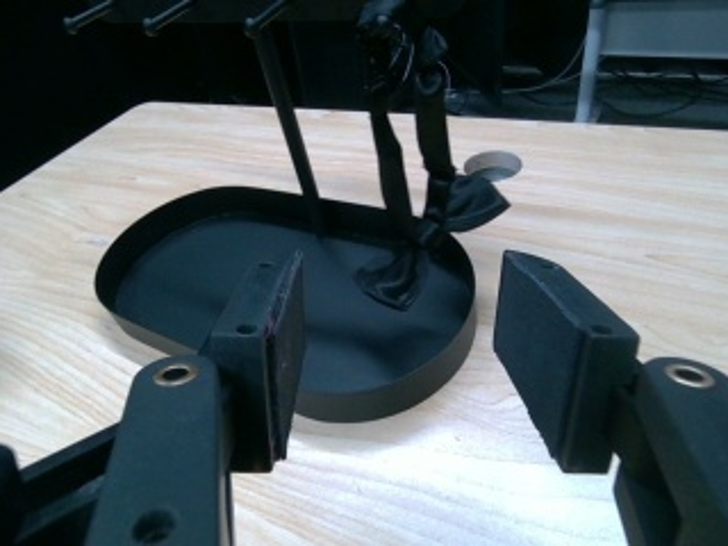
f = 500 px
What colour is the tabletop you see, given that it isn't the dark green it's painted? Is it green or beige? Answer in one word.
Beige

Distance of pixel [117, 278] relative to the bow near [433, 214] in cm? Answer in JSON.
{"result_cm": 26.8}

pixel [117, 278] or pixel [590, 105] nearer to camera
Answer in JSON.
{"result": "pixel [117, 278]"}

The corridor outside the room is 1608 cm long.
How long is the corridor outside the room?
The corridor outside the room is 1608 cm long.

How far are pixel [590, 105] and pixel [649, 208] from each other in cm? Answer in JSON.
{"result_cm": 138.6}

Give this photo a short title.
Black stand with hanging ribbon

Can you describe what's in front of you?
A black stand with a rounded tray base and pegs along its top sits on a light wood-grain table, with a dark ribbon-like item hanging from it. My two dark gripper fingers are open in the foreground. Behind the table it's dark, with some cables and a grey structure at the upper right.

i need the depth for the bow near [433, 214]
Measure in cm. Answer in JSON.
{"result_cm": 27.8}

